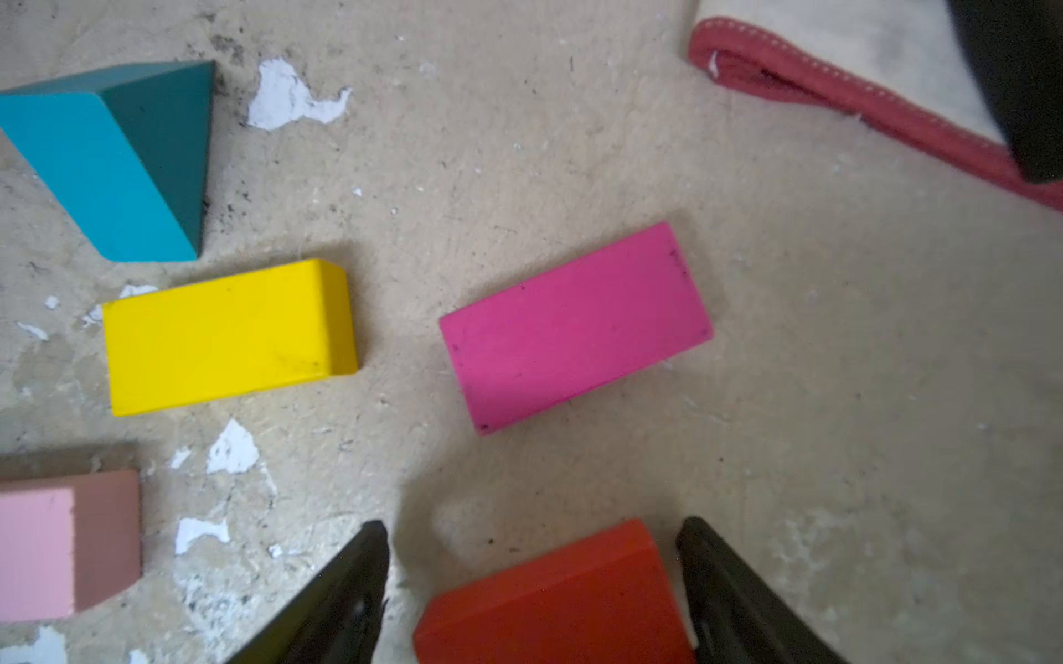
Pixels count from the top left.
1. How long is the pink block at (603, 316) please?
It comes to about 2.3 in.
2. If I drew a straight line from the red block at (584, 605) to the pink block at (603, 316), how long would it be?
Just about 2.4 in.
3. How far away does the pink block at (603, 316) sit from the point where this was shot?
3.5 in.
4. Let's figure out how wide the pink block at (603, 316) is.
1.1 in or so.
5. I'd like the distance from the camera to the red block at (584, 605).
Depth: 3.3 in.
